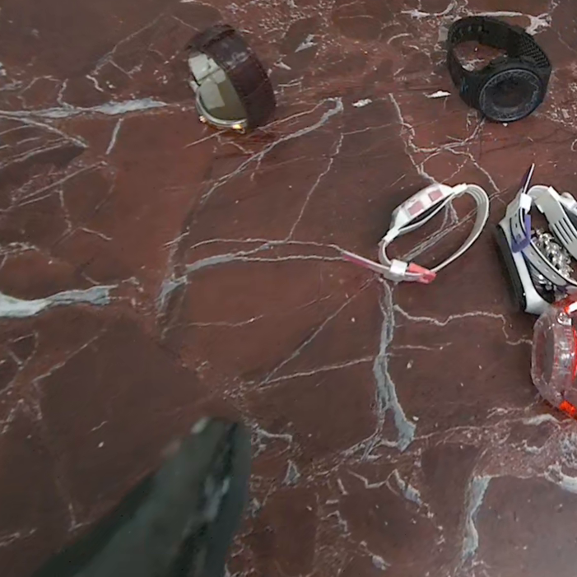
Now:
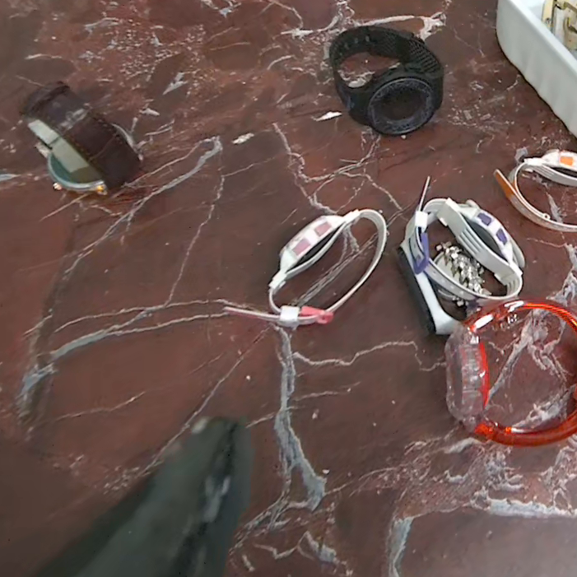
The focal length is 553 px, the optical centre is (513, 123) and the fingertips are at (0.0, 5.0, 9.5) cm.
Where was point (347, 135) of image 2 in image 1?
[454, 114]
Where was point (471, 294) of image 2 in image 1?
[562, 279]
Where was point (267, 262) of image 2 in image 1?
[376, 218]
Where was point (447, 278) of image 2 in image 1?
[542, 261]
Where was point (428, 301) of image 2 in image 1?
[522, 279]
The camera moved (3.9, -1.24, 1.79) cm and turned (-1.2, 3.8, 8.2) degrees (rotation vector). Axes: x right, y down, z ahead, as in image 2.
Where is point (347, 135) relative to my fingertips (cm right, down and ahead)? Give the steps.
Same point in image 1: (454, 114)
Lens distortion: small
Without the rotation = (454, 114) rotated by (1.2, -3.8, -8.2) degrees = (415, 114)
Parallax in x = 415 − 347 = 68 px
Pixels from centre = 415 − 513 = -98 px
Depth = (focal length × move right − pixels from centre × move ahead) / parallax = (553 × 3.9 − (-98) × 1.79) / 68 = (2156.7 − (-175.42)) / 68 = 2332.12 / 68 = 34.3 cm
Right of the camera = (x − centre x) × depth / focal length = (347 − 513) × 34.3 / 553 = -10.3 cm
Down from the camera = (y − centre y) × depth / focal length = (135 − 123) × 34.3 / 553 = 0.7 cm
Offset = (right, down, depth) − fingertips = (-10.3, 0.7, 34.3) − (0.0, 5.0, 9.5) = (-10.3, -4.3, 24.8) cm
Would the fingertips close on that exact spot? no
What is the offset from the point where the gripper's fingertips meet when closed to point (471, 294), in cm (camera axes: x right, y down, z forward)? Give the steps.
Same point in image 1: (562, 279)
Lens distortion: small
Without the rotation = (562, 279) rotated by (1.2, -3.8, -8.2) degrees = (546, 260)
Parallax in x = 546 − 471 = 75 px
Pixels from centre = 546 − 513 = 33 px
Depth = (focal length × move right − pixels from centre × move ahead) / parallax = (553 × 3.9 − 33 × 1.79) / 75 = (2156.7 − 59.07) / 75 = 2097.63 / 75 = 28.0 cm
Right of the camera ≈ -2.1 cm
Down from the camera ≈ 8.1 cm
Offset = (right, down, depth) − fingertips = (-2.1, 8.1, 28.0) − (0.0, 5.0, 9.5) = (-2.1, 3.1, 18.5) cm
Would the fingertips close on that exact spot? no
